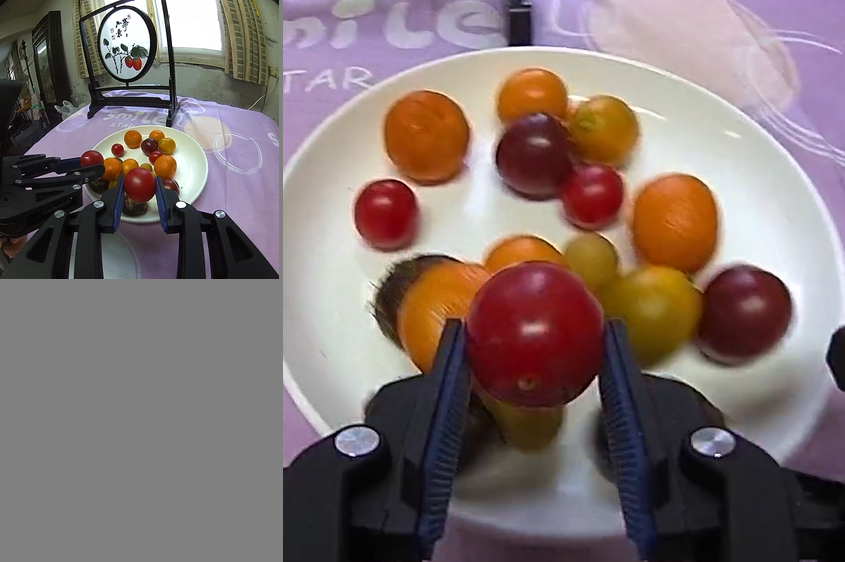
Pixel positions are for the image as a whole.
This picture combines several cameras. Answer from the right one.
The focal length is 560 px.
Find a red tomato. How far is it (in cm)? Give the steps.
Pixel: (536, 333)
Opposite edges: (534, 262), (534, 409)
Span in pixels = 409 - 262 = 147 px
True span ~ 3.0 cm
Distance = focal length * true span / span in pixels = 560 * 3.0 / 147 = 11.4 cm
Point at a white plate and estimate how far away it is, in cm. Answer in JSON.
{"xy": [304, 239], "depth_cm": 23.1}
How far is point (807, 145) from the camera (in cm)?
31.1
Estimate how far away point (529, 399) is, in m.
0.107
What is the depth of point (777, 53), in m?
0.373
